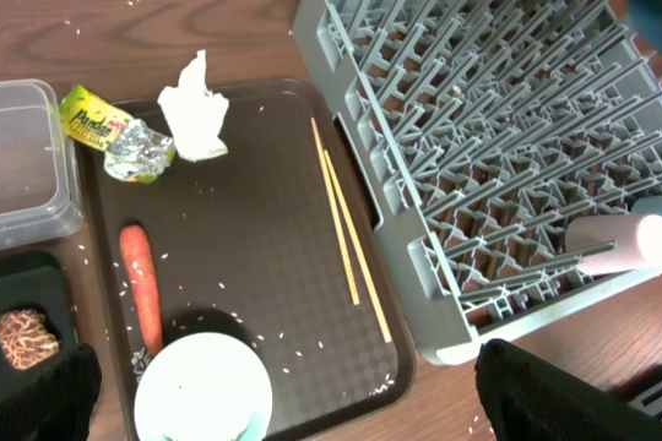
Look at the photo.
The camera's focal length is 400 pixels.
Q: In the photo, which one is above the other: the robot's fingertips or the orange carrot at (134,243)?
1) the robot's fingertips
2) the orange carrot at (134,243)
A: 2
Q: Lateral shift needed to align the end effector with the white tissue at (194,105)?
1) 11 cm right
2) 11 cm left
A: 2
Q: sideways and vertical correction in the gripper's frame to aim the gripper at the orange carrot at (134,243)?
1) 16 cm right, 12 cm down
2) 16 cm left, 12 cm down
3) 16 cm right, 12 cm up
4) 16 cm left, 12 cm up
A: 2
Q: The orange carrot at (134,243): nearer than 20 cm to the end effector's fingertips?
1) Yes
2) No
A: 2
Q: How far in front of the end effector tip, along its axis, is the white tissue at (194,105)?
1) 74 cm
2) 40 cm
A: 2
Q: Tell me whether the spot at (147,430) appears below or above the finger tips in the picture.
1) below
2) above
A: 1
